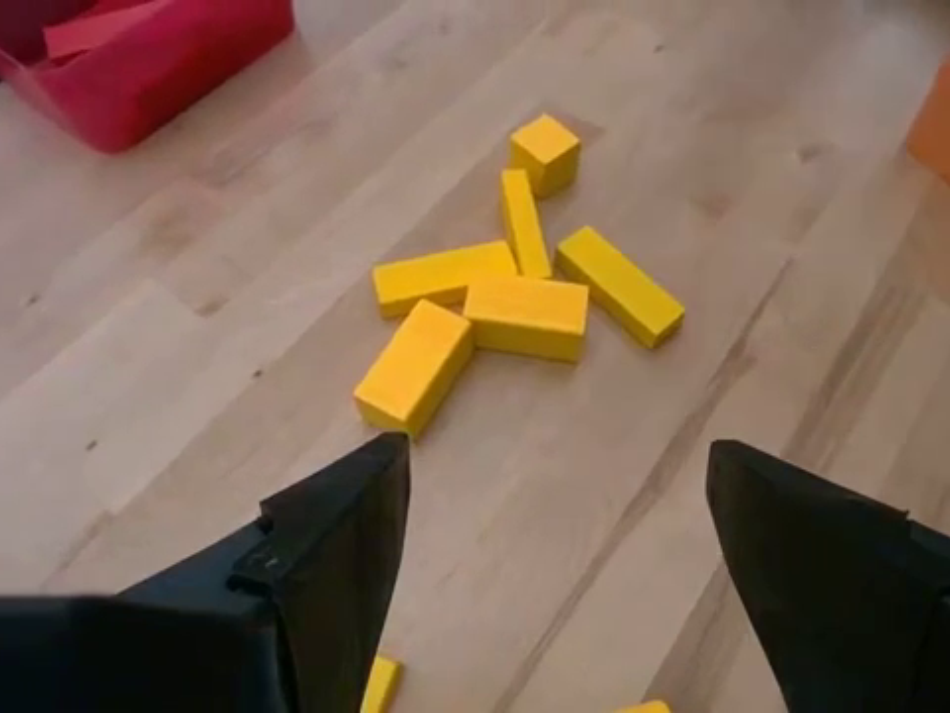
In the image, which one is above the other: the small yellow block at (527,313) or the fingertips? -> the small yellow block at (527,313)
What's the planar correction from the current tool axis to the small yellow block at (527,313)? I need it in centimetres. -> right: 0.2, down: 2.9
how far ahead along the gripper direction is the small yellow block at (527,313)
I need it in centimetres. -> 20.6
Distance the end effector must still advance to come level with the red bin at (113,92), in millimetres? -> 303
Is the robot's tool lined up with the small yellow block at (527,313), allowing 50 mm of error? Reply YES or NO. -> YES
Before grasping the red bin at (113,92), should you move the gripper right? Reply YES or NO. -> NO
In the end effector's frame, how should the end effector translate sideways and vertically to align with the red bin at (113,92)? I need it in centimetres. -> left: 23.6, up: 7.8
